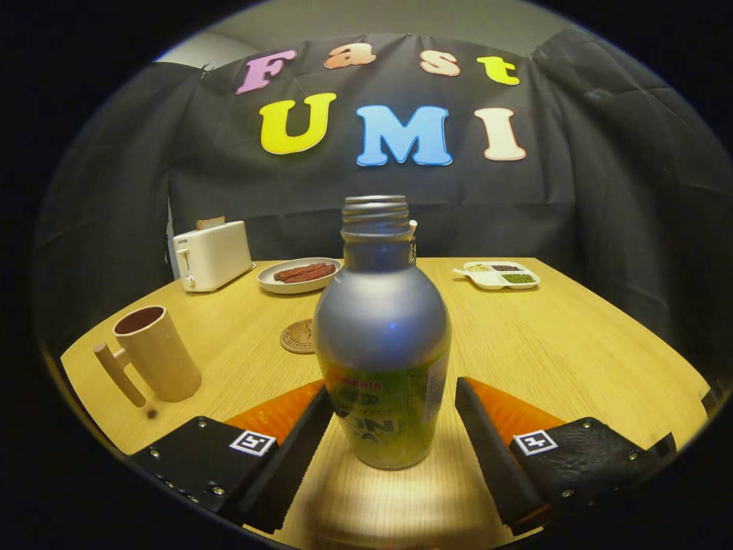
Is the bottle at [382, 336] farther from the camera than the toaster at [211, 255]?
No.

Is the table at [576, 343] farther from the camera than the tray at [500, 276]?
No.

Is the round coaster at [298, 336] farther from the camera than the plate at [299, 276]?
No.

Is the spot at pixel [238, 350] farther from the camera than the spot at pixel [376, 289]?
Yes.

Is the spot at pixel [221, 365] farther from the camera than the spot at pixel [318, 166]?
No.

